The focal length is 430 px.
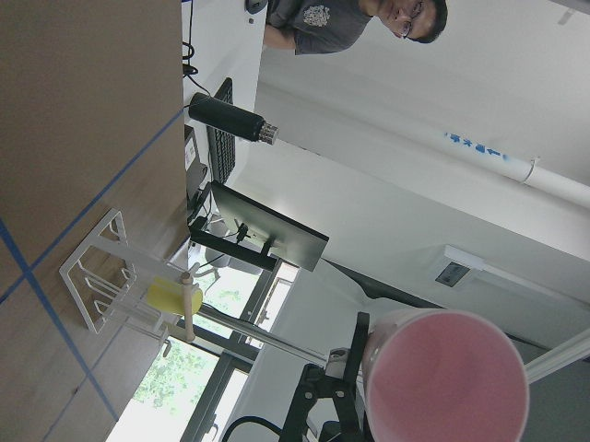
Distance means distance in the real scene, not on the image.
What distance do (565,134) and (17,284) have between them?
113.94 inches

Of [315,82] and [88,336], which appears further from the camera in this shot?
[315,82]

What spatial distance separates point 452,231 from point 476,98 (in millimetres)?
838

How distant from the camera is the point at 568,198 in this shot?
8.061 ft

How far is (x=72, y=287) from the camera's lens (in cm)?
66.0

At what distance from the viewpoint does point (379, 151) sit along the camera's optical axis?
2524 millimetres

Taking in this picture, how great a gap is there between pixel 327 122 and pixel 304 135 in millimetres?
193

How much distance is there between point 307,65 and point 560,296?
212.1cm

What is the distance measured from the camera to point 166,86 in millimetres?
707

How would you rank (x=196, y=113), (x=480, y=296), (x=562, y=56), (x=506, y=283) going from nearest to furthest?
(x=196, y=113) → (x=562, y=56) → (x=506, y=283) → (x=480, y=296)

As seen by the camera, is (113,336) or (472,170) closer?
(113,336)

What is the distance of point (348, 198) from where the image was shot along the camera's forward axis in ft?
8.529

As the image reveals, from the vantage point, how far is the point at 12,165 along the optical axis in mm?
457

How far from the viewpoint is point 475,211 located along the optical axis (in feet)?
7.807

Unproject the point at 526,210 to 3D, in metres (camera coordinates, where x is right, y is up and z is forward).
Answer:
(1.322, 0.075, 2.447)

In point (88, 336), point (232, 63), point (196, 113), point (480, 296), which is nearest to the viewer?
point (88, 336)

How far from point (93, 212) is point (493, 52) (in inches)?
95.40

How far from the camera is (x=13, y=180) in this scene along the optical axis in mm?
467

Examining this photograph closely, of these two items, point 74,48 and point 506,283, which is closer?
point 74,48

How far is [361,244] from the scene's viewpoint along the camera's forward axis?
2.888 metres

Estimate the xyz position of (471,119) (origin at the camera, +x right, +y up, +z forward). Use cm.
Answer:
(111.3, 66.0, 270.9)

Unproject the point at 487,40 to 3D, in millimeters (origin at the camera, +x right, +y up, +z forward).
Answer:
(1051, 1007, 2344)

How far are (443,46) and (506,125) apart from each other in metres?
0.650
